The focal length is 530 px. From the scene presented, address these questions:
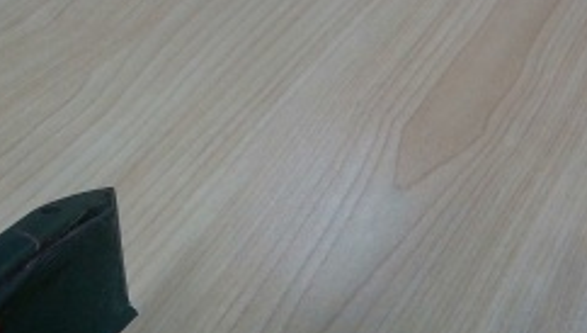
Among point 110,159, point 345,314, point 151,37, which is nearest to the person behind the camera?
point 345,314

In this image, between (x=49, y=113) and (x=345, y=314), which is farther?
(x=49, y=113)

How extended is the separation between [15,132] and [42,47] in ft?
0.166

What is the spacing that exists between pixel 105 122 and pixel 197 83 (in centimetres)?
3.5

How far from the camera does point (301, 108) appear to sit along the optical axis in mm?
180

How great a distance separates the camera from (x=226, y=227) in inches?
6.04

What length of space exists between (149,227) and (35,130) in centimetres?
7.0

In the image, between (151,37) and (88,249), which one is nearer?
(88,249)

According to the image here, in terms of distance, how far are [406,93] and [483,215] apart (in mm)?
53

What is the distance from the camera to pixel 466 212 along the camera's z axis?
14.3 centimetres

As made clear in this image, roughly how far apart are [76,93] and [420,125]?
130 mm

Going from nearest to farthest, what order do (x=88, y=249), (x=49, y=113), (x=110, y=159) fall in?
(x=88, y=249)
(x=110, y=159)
(x=49, y=113)

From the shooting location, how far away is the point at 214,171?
168 millimetres

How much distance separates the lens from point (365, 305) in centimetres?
13.0

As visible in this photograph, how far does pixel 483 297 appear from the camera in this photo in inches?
4.96

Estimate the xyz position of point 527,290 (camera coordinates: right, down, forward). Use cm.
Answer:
(5.8, 3.1, 12.5)

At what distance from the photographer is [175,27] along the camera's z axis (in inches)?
8.80

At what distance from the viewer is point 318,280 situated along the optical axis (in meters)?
0.137

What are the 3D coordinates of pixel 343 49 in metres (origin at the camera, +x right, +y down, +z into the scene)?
(0.019, -0.043, 0.197)

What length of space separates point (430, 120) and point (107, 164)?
10.7cm

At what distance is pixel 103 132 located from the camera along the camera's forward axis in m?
0.189

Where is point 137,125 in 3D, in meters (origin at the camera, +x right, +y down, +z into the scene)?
(-0.054, -0.014, 0.189)
